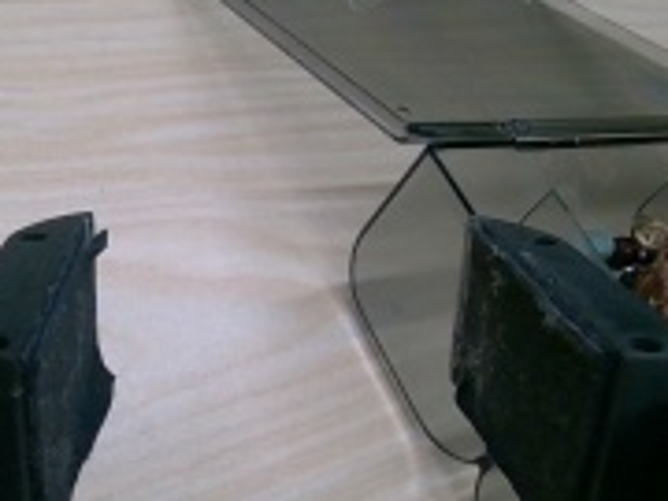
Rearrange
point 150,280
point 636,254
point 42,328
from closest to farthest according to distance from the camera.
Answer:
1. point 42,328
2. point 150,280
3. point 636,254

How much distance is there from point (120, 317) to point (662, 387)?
0.117m

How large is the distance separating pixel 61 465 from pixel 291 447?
0.295 feet

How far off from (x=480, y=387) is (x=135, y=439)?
0.253 ft

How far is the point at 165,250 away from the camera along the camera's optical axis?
7.29 inches

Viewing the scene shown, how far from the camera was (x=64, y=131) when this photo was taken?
0.630 ft

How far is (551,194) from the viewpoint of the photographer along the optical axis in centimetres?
23.1

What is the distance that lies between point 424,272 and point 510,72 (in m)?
0.093

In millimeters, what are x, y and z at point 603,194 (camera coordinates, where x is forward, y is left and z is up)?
(251, -78, 16)

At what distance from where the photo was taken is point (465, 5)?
31.2cm

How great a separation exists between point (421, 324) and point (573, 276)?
0.091 metres

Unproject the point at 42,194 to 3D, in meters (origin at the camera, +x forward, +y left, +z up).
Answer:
(0.177, 0.066, 0.013)

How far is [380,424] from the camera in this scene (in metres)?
0.185

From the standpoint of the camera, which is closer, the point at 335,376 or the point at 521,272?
the point at 521,272

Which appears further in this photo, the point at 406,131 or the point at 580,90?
the point at 580,90

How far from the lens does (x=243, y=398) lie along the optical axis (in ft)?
0.561

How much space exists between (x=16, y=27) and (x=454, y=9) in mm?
161

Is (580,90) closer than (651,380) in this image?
No

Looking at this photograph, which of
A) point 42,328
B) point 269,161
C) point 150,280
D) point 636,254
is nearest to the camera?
point 42,328

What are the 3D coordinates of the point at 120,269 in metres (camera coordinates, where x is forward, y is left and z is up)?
(0.175, 0.048, -0.004)

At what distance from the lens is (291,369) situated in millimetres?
182

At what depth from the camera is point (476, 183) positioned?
0.662ft

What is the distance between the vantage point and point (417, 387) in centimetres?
18.7
